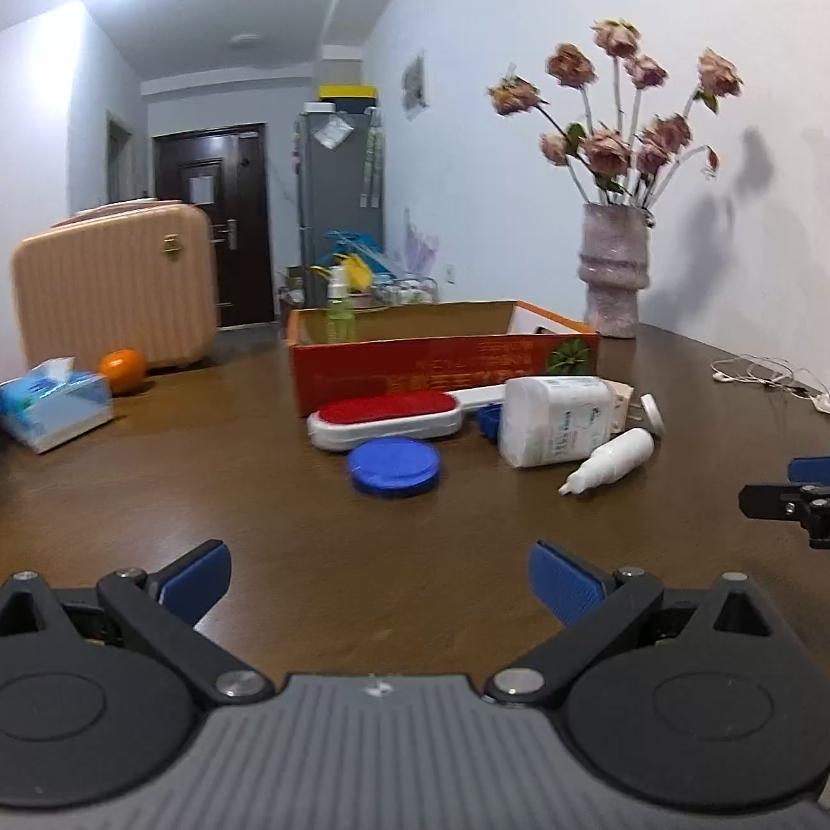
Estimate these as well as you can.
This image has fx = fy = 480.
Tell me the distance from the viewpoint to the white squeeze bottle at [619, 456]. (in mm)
Roughly 318 mm.

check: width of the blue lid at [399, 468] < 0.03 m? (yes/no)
No.

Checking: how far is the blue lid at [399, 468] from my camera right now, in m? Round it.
Roughly 0.33 m.

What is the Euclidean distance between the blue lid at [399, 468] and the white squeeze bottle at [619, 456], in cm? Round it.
Roughly 16 cm.

